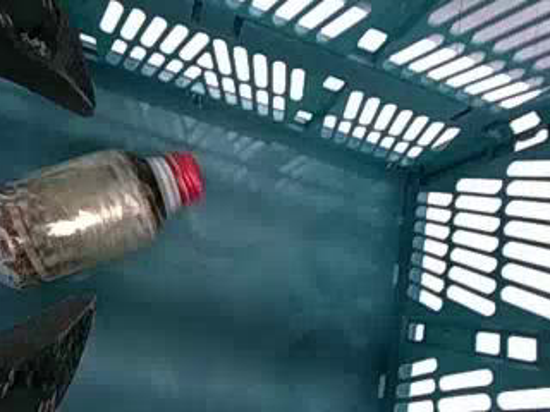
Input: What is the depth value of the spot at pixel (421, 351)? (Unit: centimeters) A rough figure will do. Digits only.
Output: 30
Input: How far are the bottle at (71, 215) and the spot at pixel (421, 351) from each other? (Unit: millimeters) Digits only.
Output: 273
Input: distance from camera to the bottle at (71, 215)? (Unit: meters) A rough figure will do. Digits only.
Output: 0.21
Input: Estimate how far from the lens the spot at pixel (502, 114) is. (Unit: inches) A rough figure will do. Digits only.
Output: 10
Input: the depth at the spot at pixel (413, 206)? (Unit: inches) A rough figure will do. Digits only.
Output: 14
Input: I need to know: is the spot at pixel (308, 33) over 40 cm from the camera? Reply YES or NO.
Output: NO
